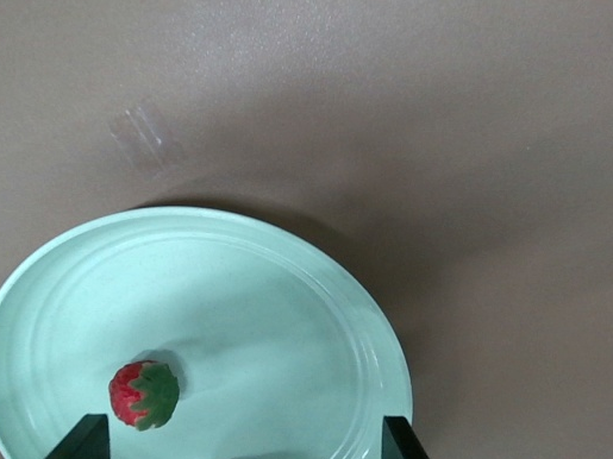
In the gripper's frame, the plate @ (250, 295) sits relative to its pointing line, up or down, at 0.04 metres up.
